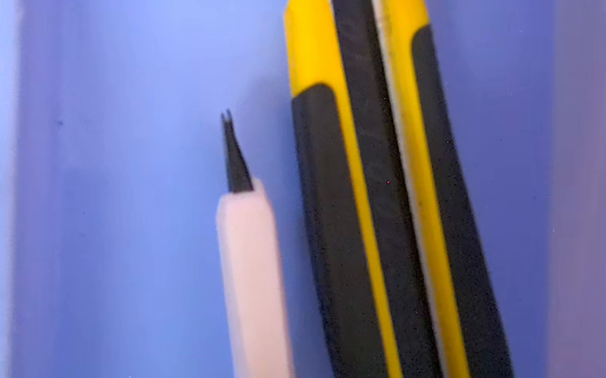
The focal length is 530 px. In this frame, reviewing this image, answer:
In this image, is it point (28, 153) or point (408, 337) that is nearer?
point (28, 153)

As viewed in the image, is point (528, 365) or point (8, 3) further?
point (528, 365)

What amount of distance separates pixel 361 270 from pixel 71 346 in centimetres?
5.7

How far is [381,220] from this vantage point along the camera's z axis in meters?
0.104

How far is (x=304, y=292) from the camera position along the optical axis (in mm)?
108

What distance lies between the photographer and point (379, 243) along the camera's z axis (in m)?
0.104

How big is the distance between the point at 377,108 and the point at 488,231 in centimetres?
3.5

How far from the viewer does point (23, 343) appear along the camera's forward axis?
0.083 m

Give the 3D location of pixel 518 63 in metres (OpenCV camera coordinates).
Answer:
(0.046, -0.025, 0.116)

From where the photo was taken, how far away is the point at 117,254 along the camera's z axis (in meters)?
0.102

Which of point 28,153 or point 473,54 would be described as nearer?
point 28,153

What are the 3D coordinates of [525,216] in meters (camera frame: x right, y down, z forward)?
(0.047, 0.006, 0.116)

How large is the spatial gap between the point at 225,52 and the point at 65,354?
6.4 centimetres

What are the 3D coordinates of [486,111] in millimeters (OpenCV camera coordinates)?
(39, -16, 115)

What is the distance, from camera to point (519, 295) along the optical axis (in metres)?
0.115

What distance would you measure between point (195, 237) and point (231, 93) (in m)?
0.028

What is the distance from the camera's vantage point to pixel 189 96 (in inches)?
4.11

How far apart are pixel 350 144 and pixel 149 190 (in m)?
0.040

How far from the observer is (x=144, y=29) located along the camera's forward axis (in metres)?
0.102

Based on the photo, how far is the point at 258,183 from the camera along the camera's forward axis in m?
0.105

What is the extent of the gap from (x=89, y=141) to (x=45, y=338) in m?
0.035
